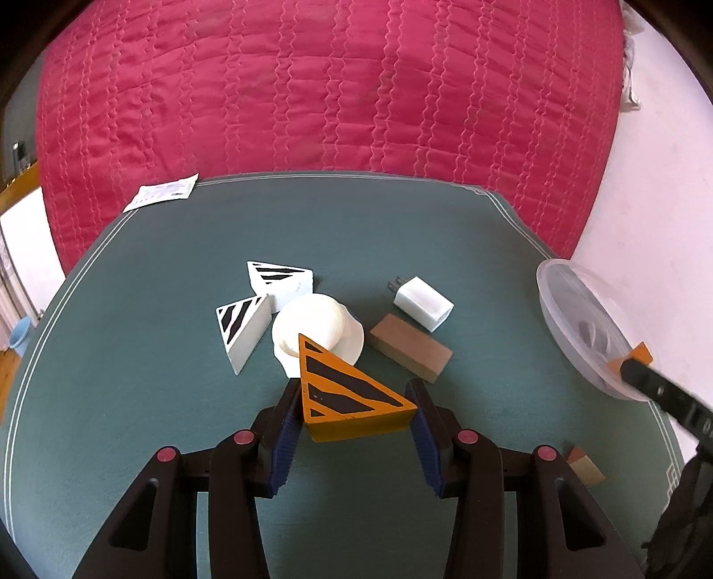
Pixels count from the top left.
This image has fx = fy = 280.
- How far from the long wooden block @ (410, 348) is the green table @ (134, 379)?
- Around 0.218m
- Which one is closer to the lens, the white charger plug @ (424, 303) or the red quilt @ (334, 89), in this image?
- The white charger plug
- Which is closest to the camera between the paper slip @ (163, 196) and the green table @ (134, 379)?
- The green table
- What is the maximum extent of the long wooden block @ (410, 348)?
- Around 0.060m
